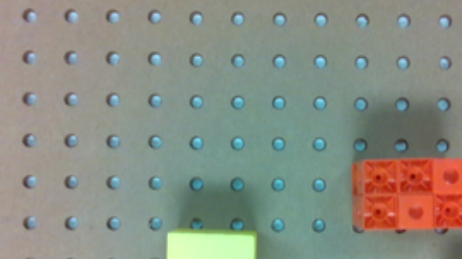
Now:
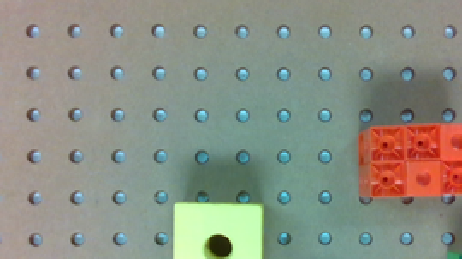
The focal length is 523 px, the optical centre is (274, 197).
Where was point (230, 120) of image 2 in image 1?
[225, 148]
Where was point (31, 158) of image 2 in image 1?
[26, 183]
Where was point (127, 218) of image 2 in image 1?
[121, 244]
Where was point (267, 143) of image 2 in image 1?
[262, 170]
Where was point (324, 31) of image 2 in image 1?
[319, 61]
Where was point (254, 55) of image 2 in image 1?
[249, 84]
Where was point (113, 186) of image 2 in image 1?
[108, 211]
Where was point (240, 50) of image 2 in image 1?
[236, 78]
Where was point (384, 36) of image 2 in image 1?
[379, 67]
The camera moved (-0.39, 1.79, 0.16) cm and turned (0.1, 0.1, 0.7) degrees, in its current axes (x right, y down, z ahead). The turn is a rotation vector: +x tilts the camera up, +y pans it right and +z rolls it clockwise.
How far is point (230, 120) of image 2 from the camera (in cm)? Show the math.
In image 1: (225, 148)
Lens distortion: small
Corrected for the turn = (225, 148) rotated by (-0.1, -0.1, -0.7) degrees = (223, 150)
Disparity in y = 150 - 120 = 30 px
Pixels from centre = 150 - 197 = -47 px
Depth = (focal length · move down - pixels from centre · move ahead) / disparity = (523 · 1.79 - (-47) · 0.16) / 30 = (936.17 - (-7.52)) / 30 = 943.69 / 30 = 31.5 cm
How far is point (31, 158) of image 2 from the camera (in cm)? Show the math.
In image 1: (26, 183)
Lens distortion: small
Corrected for the turn = (26, 183) rotated by (-0.1, -0.1, -0.7) degrees = (25, 187)
Disparity in y = 187 - 158 = 29 px
Pixels from centre = 187 - 197 = -10 px
Depth = (focal length · move down - pixels from centre · move ahead) / disparity = (523 · 1.79 - (-10) · 0.16) / 29 = (936.17 - (-1.6)) / 29 = 937.77 / 29 = 32.3 cm
